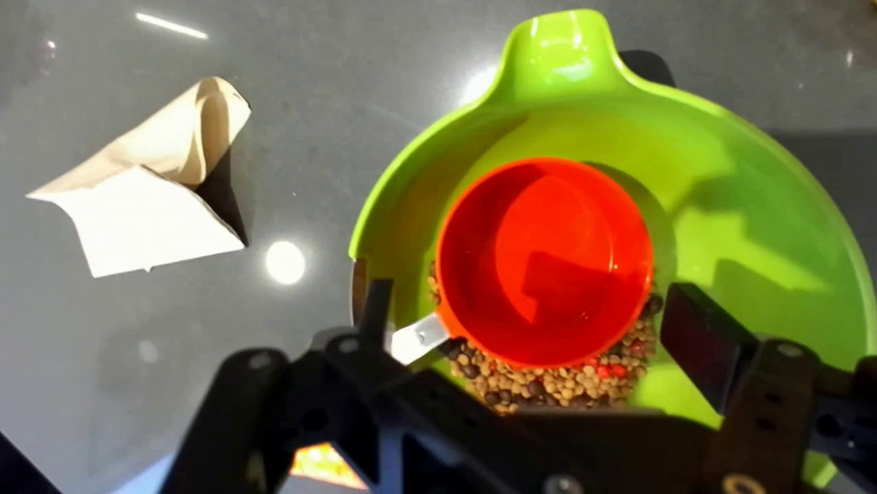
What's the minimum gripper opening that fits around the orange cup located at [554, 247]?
9.3 centimeters
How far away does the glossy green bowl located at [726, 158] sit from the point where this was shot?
19.2 centimeters
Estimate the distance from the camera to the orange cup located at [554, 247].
25.8 centimeters
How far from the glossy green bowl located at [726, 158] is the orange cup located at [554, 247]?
9.0 centimeters
